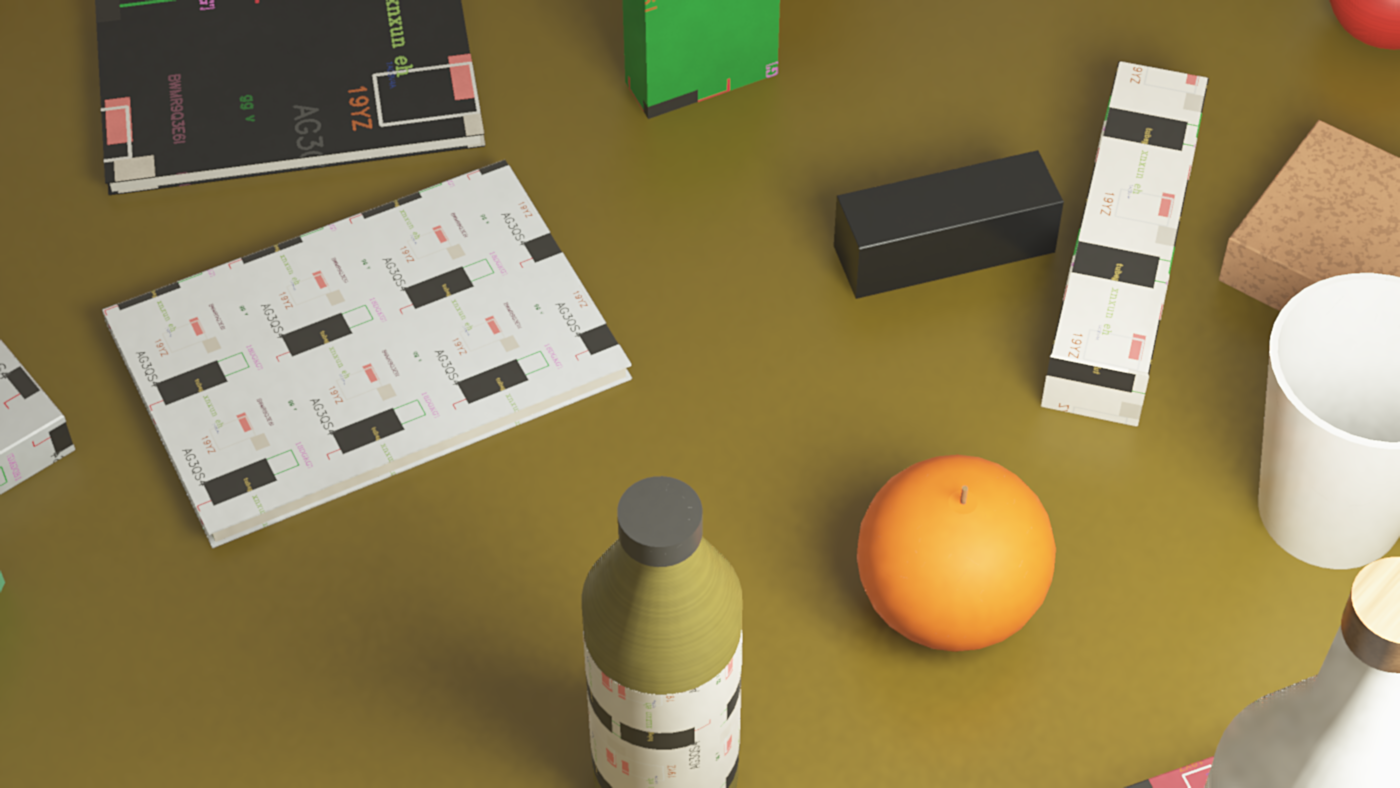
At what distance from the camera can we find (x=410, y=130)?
128.2cm

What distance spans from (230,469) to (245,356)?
6.2cm

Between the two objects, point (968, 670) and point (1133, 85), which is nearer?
point (968, 670)

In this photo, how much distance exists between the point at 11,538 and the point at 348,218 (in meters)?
0.22

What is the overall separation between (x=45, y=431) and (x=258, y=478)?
9.5 cm

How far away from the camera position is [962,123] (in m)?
1.30

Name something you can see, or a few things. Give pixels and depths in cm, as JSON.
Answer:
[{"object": "cup", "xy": [1356, 392], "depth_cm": 114.7}, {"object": "block", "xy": [947, 224], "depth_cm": 121.0}]

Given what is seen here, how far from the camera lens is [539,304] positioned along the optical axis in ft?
3.99

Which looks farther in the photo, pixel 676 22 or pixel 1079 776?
pixel 676 22

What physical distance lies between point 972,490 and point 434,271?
0.964 feet

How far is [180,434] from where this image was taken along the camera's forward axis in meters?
1.17

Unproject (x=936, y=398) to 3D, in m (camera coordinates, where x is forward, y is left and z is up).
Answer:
(1.198, -0.107, -0.002)

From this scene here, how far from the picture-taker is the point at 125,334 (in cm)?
120.6

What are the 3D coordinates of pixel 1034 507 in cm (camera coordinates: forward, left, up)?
(108.6, -13.7, -4.6)

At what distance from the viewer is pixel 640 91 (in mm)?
1293

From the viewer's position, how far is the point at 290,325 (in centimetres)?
120.9

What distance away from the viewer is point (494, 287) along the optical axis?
4.009 ft
